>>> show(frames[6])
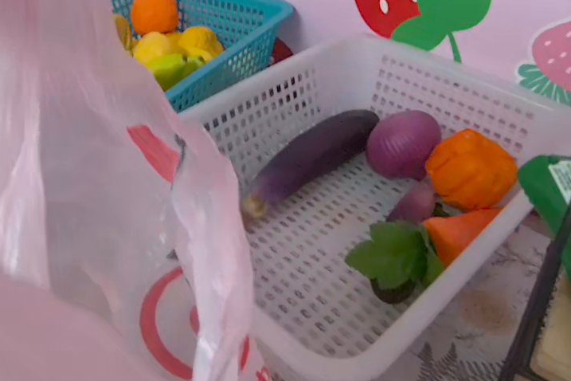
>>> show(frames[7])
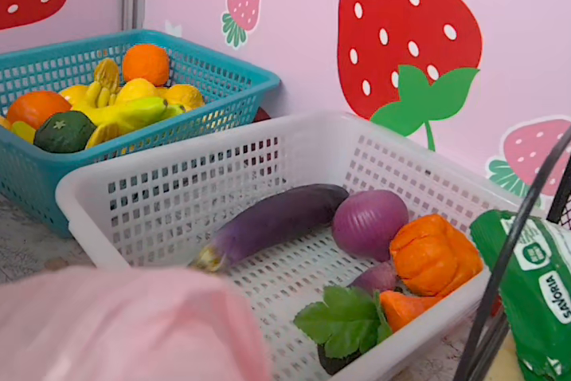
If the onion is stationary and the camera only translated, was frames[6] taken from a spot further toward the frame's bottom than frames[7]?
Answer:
yes
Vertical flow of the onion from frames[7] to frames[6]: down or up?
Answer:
up
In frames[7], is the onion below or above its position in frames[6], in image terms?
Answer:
below
